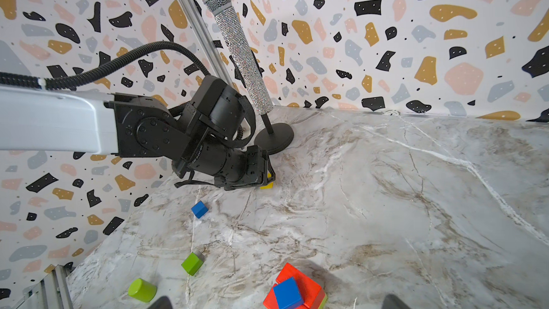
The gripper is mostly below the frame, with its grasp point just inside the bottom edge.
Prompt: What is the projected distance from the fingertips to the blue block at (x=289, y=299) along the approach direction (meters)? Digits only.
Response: 0.112

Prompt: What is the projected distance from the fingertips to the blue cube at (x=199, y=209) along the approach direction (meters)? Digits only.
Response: 0.359

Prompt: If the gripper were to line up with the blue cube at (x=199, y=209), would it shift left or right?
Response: left

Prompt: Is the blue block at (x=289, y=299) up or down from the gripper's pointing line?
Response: down

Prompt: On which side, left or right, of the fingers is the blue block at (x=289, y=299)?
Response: right

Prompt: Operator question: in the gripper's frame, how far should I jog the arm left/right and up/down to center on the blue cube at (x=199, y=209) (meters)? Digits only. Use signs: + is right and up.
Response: (-0.178, -0.185)

